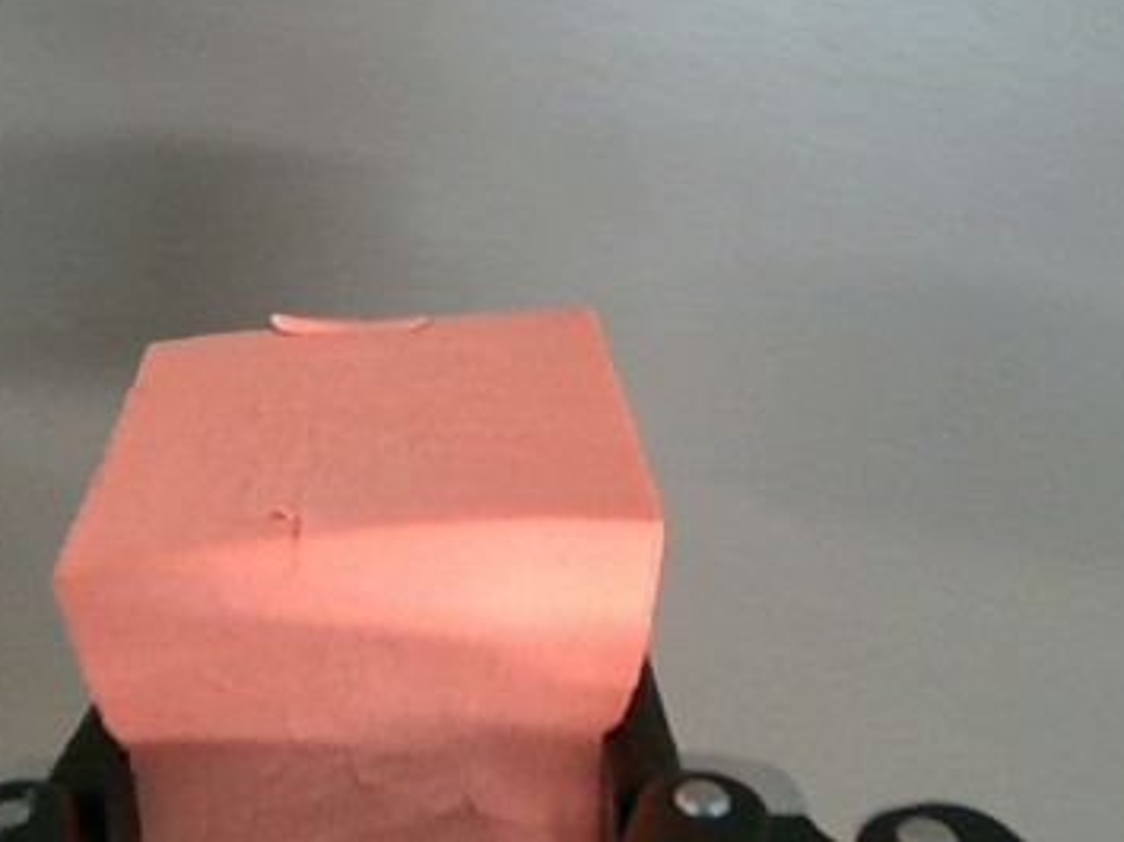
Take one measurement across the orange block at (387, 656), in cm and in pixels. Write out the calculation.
Real span ≈ 5.7 cm
Edges: (84, 668), (645, 646)
Span in pixels = √((645 − 84)² + (668 − 646)²) = 561 px
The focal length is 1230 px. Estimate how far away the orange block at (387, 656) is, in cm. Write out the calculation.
Depth = focal length × real span ÷ span in pixels = 1230 × 5.7 ÷ 561 = 12.5 cm
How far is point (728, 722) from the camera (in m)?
0.363
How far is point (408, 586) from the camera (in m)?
0.123
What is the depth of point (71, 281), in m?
0.331
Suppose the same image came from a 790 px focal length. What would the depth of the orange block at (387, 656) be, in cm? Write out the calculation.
Depth = focal length × real span ÷ span in pixels = 790 × 5.7 ÷ 561 = 8.0 cm
